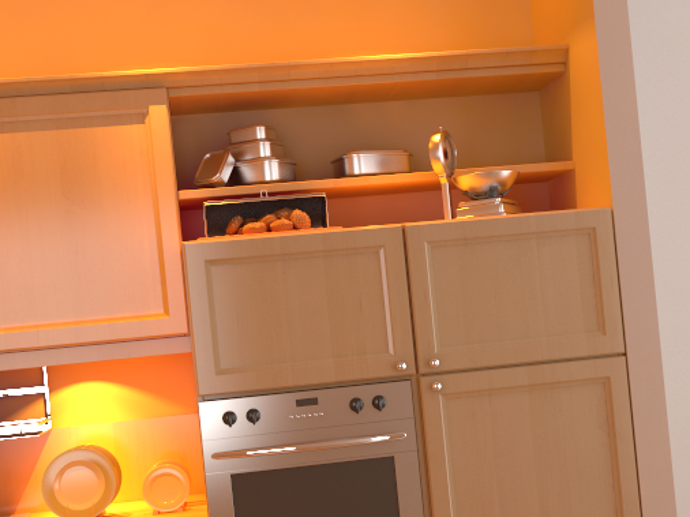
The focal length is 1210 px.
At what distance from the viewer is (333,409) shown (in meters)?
3.25

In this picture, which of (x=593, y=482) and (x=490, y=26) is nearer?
(x=593, y=482)

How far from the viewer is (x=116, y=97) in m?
3.51

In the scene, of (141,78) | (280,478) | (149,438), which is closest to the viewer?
(280,478)

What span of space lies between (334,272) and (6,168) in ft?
3.24

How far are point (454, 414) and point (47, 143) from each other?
1.38m

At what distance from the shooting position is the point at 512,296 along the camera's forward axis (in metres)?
3.34

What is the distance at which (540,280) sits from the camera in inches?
132

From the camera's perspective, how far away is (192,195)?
11.6 ft

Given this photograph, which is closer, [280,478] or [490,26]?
[280,478]

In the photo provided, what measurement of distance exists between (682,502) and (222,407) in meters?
1.68

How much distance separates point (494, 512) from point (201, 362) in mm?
903

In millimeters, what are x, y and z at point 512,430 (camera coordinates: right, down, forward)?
(463, 476, 3315)

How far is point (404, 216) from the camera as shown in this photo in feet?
12.9

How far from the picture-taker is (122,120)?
3.52m

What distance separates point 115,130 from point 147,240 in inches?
12.9

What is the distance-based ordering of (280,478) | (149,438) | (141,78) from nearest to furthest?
(280,478) < (141,78) < (149,438)

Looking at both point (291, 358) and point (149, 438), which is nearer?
point (291, 358)

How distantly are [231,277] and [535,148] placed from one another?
126 centimetres

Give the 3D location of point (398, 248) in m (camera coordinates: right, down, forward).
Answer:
(0.15, -0.03, 3.30)

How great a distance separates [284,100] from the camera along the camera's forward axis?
12.4ft

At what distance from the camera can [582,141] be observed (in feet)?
11.8

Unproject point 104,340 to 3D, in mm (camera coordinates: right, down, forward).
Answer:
(-683, 234, 3458)
